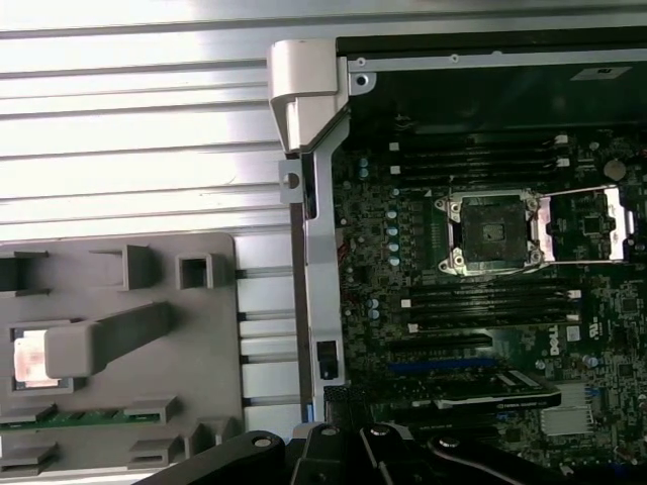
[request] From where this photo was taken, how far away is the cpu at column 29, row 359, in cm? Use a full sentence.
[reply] From the viewpoint of this photo, the cpu at column 29, row 359 is 34.7 centimetres away.
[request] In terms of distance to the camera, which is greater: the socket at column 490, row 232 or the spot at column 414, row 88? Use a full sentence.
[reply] Of the socket at column 490, row 232 and the spot at column 414, row 88, the one sitting further away is the socket at column 490, row 232.
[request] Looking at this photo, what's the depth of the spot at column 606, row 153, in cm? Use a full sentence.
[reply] The spot at column 606, row 153 is at a depth of 36.2 centimetres.
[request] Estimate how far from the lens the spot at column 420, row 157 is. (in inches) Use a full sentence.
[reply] Looking through the camera, the spot at column 420, row 157 is about 14.0 inches away.
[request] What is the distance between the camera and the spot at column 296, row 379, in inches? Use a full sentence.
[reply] The z-distance from the camera to the spot at column 296, row 379 is 14.6 inches.
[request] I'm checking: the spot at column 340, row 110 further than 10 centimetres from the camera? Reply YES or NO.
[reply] YES
